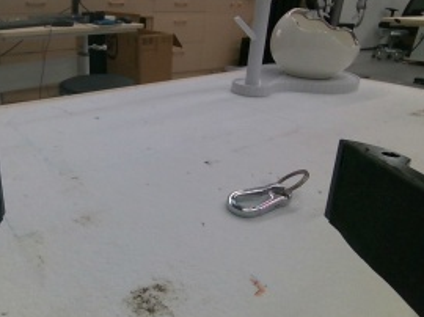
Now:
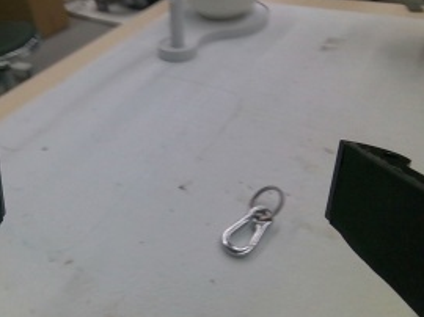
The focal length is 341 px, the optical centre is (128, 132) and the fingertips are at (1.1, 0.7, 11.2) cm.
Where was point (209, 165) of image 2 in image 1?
[243, 156]
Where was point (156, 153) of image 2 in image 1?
[195, 139]
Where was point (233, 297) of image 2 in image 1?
[218, 238]
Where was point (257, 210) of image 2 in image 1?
[276, 186]
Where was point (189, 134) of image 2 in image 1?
[233, 135]
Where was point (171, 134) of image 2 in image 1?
[216, 132]
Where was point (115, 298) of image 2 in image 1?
[101, 208]
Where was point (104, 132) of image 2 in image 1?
[154, 119]
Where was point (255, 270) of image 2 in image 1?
[253, 228]
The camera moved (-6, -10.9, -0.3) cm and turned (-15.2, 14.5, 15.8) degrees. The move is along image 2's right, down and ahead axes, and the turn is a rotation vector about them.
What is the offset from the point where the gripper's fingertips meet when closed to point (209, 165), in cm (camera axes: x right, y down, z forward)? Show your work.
In image 1: (243, 156)
Lens distortion: small
Corrected for the turn = (243, 156) rotated by (15.2, -14.5, -15.8) degrees = (145, 46)
Parallax in y = 46 - 165 = -119 px
Pixels from centre = 46 - 132 = -86 px
Depth = (focal length × move down - pixels from centre × move ahead) / parallax = (341 × (-10.9) - (-86) × (-0.3)) / (-119) = (-3716.9 - 25.8) / (-119) = -3742.7 / (-119) = 31.5 cm
Right of the camera = (x - centre x) × depth / focal length = (209 - 128) × 31.5 / 341 = 7.5 cm
Down from the camera = (y - centre y) × depth / focal length = (165 - 132) × 31.5 / 341 = 3.0 cm
Offset = (right, down, depth) - fingertips = (7.5, 3.0, 31.5) - (1.1, 0.7, 11.2) = (6.4, 2.3, 20.3) cm
Between the fingers? no
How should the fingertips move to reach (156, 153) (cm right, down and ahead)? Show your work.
In image 1: (195, 139)
Lens distortion: small
Corrected for the turn = (195, 139) rotated by (15.2, -14.5, -15.8) degrees = (96, 41)
Parallax in y = 41 - 153 = -112 px
Pixels from centre = 41 - 132 = -91 px
Depth = (focal length × move down - pixels from centre × move ahead) / parallax = (341 × (-10.9) - (-91) × (-0.3)) / (-112) = (-3716.9 - 27.3) / (-112) = -3744.2 / (-112) = 33.4 cm
Right of the camera = (x - centre x) × depth / focal length = (156 - 128) × 33.4 / 341 = 2.7 cm
Down from the camera = (y - centre y) × depth / focal length = (153 - 132) × 33.4 / 341 = 2.1 cm
Offset = (right, down, depth) - fingertips = (2.7, 2.1, 33.4) - (1.1, 0.7, 11.2) = (1.6, 1.4, 22.2) cm
Between the fingers? no
